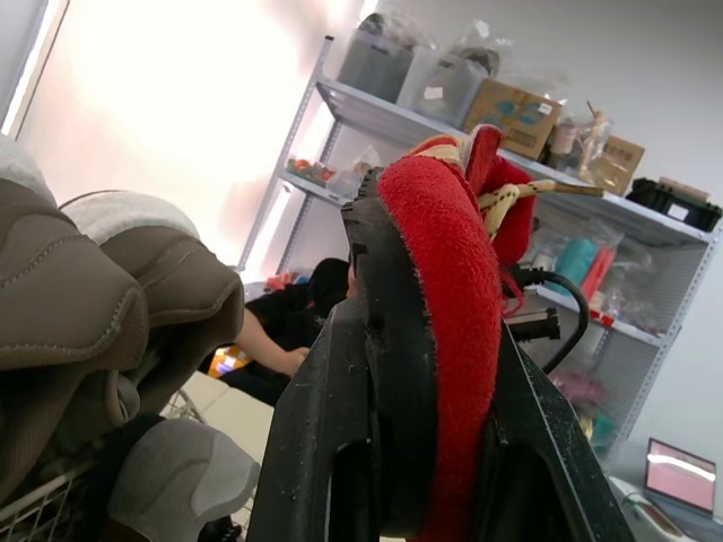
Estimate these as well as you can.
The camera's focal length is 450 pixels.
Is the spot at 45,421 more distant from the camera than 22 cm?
No
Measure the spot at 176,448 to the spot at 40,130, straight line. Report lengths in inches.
Close to 40.6 in.
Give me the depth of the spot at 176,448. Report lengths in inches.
I'd say 7.4 in.
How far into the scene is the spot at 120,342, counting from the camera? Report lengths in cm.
Depth: 13.2 cm.
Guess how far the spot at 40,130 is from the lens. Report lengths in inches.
It's roughly 36.8 in from the lens.
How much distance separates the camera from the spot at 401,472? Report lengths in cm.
Approximately 6.1 cm.
